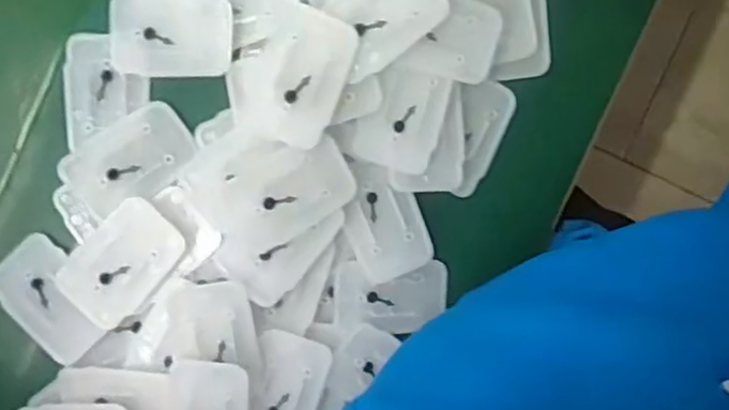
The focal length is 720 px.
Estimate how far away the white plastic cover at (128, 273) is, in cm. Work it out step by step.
Opposite edges: (165, 218), (79, 310)
True size ≈ 7.0 cm
Apparent size = sqrt((165 - 79)^2 + (310 - 218)^2) = 126 px
Depth = focal length * true size / apparent size = 720 * 7.0 / 126 = 40.0 cm
